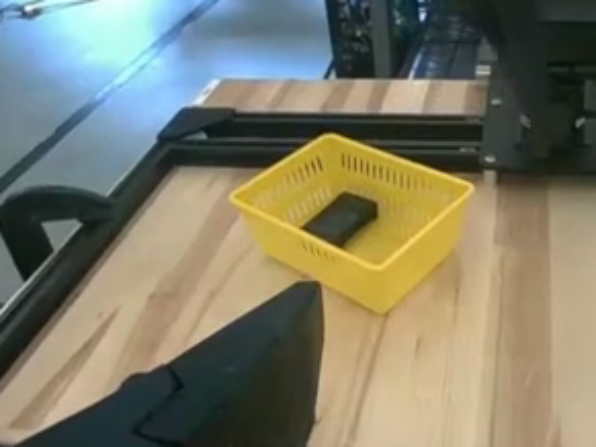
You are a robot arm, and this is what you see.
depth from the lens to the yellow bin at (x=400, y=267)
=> 43.8 cm.
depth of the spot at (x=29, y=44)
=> 366.8 cm.
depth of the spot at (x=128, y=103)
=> 293.2 cm.
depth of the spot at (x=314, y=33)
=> 325.3 cm.
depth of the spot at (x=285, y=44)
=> 318.1 cm.
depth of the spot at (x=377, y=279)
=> 43.1 cm.
